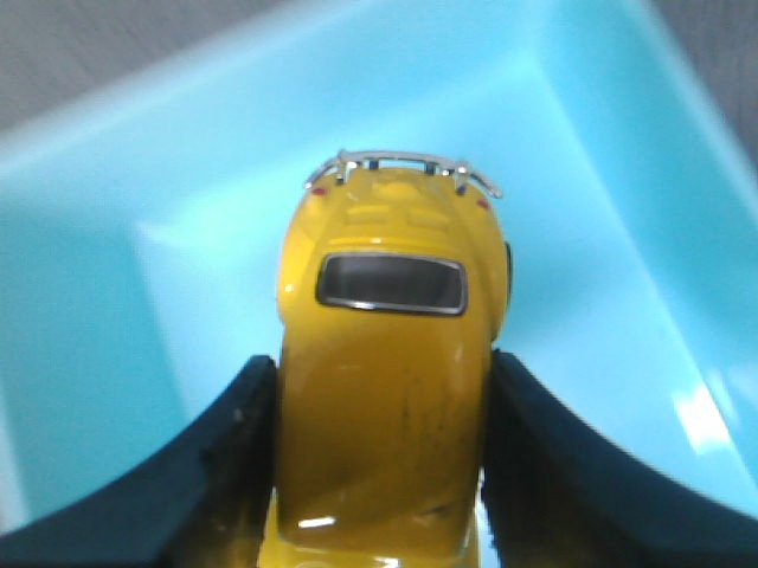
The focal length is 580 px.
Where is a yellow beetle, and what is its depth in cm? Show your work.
Location: (386, 356)
Edges: (281, 356), (490, 370)
Size in pixels = √((490 − 281)² + (370 − 356)²) = 209 px
Actual size ≈ 3.7 cm
Depth = focal length × actual size ÷ size in pixels = 580 × 3.7 ÷ 209 = 10.3 cm
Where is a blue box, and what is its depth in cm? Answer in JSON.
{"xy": [629, 236], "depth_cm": 25.0}
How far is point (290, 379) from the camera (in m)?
0.099
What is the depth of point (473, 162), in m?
0.268
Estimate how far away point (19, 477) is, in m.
0.186
